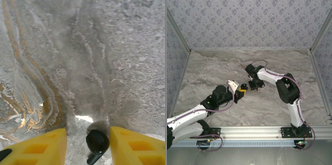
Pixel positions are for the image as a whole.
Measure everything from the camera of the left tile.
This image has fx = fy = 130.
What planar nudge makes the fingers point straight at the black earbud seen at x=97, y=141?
Adjust 0.6 centimetres to the right and 0.3 centimetres down.
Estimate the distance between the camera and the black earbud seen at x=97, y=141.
That's 9.1 centimetres.
